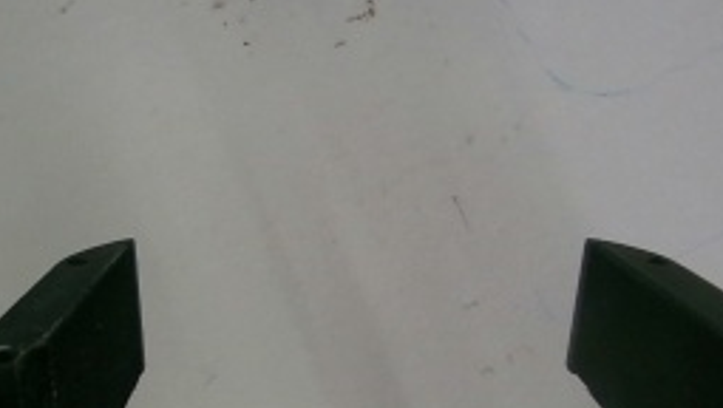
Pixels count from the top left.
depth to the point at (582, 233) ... 267 mm
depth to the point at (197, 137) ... 259 mm
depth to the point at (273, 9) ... 274 mm
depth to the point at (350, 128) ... 266 mm
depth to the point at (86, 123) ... 255 mm
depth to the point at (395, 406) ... 244 mm
